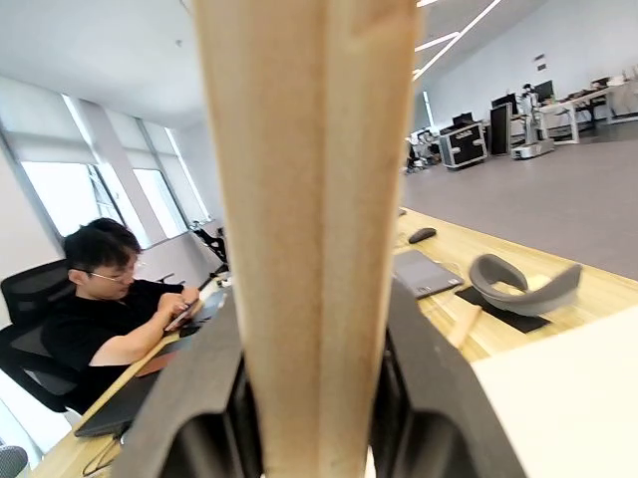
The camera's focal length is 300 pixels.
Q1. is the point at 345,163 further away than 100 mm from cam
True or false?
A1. False.

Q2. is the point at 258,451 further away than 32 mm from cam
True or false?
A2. True.

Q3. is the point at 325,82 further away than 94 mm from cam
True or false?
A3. False.

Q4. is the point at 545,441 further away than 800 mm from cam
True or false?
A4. False.

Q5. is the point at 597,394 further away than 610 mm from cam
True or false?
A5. False.

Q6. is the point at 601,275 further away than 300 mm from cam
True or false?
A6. True.

